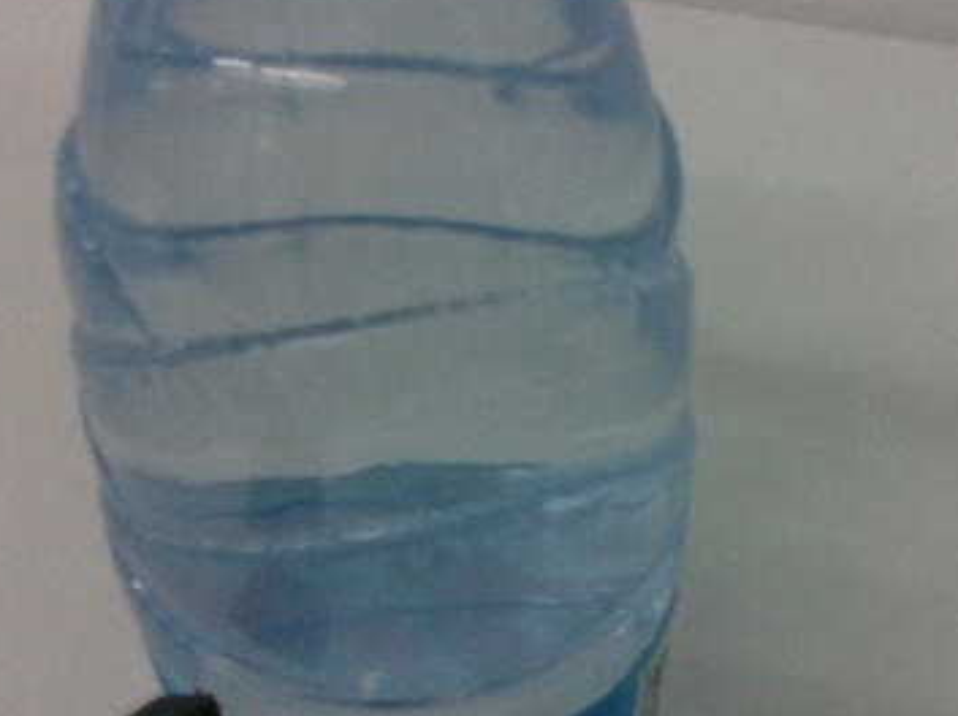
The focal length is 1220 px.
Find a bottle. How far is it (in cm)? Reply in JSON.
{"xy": [394, 443], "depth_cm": 24.0}
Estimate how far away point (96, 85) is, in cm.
32.5
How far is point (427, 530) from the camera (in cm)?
22.6
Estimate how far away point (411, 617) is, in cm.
21.2
